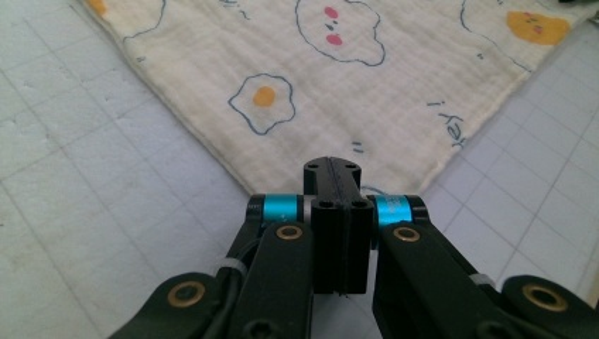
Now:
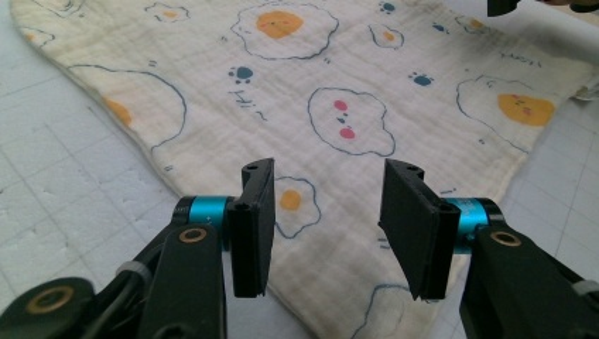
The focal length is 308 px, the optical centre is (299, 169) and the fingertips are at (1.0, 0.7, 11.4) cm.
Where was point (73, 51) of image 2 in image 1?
out of view
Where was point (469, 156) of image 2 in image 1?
[464, 70]
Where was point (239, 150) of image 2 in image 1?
[217, 49]
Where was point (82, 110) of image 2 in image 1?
[64, 8]
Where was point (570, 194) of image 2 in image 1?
[581, 123]
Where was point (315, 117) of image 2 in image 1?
[302, 19]
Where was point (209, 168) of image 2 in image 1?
[184, 63]
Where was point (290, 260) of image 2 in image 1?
[259, 154]
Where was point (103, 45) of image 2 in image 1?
out of view
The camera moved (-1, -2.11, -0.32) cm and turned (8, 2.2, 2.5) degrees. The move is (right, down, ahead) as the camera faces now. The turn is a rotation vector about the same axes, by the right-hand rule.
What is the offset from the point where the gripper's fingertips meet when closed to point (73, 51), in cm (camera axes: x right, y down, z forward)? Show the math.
In image 1: out of view, so can't triangulate
Depth: about 17.8 cm
Right of the camera: about -13.3 cm
Down from the camera: about -6.9 cm
Offset = (right, down, depth) - fingertips = (-13.3, -6.9, 17.8) - (1.0, 0.7, 11.4) = (-14.3, -7.6, 6.4) cm
Would closing now pinch that exact spot? no
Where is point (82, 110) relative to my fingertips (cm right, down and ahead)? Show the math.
In image 1: (64, 8)
Lens distortion: small
Corrected for the turn = (64, 8) rotated by (-8, -2.2, -2.5) degrees = (54, 66)
Parallax in y = 66 - 110 = -44 px
Pixels from centre = 66 - 169 = -103 px
Depth = (focal length * move down - pixels from centre * move ahead) / parallax = (308 * (-2.11) - (-103) * (-0.32)) / (-44) = (-649.88 - 32.96) / (-44) = -682.84 / (-44) = 15.5 cm
Right of the camera: about -11.1 cm
Down from the camera: about -3.0 cm
Offset = (right, down, depth) - fingertips = (-11.1, -3.0, 15.5) - (1.0, 0.7, 11.4) = (-12.1, -3.7, 4.1) cm
Would closing now pinch that exact spot? no
